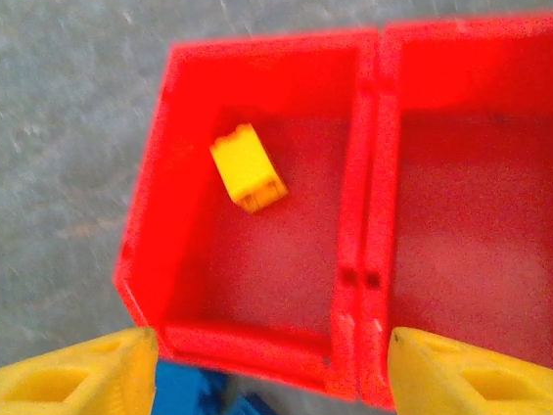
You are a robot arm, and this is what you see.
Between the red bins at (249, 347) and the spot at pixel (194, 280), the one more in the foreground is the red bins at (249, 347).
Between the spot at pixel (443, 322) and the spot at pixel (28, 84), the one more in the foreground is the spot at pixel (443, 322).
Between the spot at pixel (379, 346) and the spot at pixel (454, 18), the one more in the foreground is the spot at pixel (379, 346).
